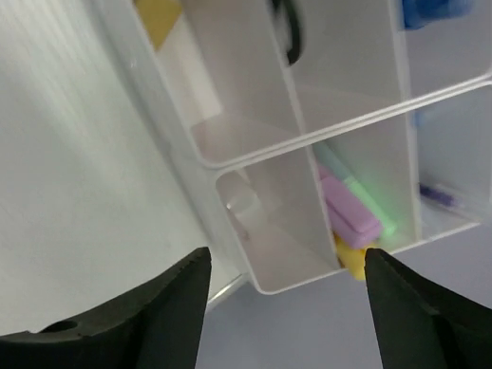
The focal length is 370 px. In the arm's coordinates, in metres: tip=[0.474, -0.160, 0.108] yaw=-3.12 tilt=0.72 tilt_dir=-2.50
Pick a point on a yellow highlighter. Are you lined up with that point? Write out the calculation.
Yellow highlighter: at (351, 258)
Going straight down, the gripper lands at: (211, 197)
Gap right in the image ≈ 0.063 m
Gap up in the image ≈ -0.040 m
Image right, in the arm's axes = (cos(yaw), sin(yaw)) = (cos(-3.12), sin(-3.12)) = (-1.000, -0.022)
Image up, in the arm's axes = (-sin(yaw), cos(yaw)) = (0.022, -1.000)
Move = gap right · image right + gap up · image up = 0.063 · (-1.000, -0.022) + (-0.040) · (0.022, -1.000) = (-0.064, 0.039) m
New position = tip + move = (0.474, -0.160) + (-0.064, 0.039) = (0.410, -0.121) m
Distance to move = √((-0.064)² + 0.039²) = 0.075 m
Lined up (within 0.02 m)? 0.075 ≥ 0.02, so no
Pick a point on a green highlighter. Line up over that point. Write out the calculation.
Green highlighter: at (327, 157)
Going straight down, the gripper lands at: (211, 197)
Gap right in the image ≈ 0.084 m
Gap up in the image ≈ 0.003 m
Image right, in the arm's axes = (cos(yaw), sin(yaw)) = (cos(-3.12), sin(-3.12)) = (-1.000, -0.022)
Image up, in the arm's axes = (-sin(yaw), cos(yaw)) = (0.022, -1.000)
Move = gap right · image right + gap up · image up = 0.084 · (-1.000, -0.022) + 0.003 · (0.022, -1.000) = (-0.084, -0.005) m
New position = tip + move = (0.474, -0.160) + (-0.084, -0.005) = (0.390, -0.165) m
Distance to move = √((-0.084)² + (-0.005)²) = 0.084 m
Lined up to begin with (within 0.02 m)? 0.084 ≥ 0.02, so no
